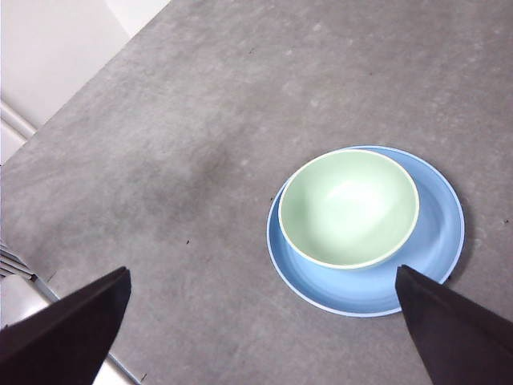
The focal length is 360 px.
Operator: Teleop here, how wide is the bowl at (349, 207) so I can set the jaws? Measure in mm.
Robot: 140 millimetres
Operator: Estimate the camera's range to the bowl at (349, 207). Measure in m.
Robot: 0.425 metres
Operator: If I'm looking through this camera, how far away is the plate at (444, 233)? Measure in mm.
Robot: 368 millimetres
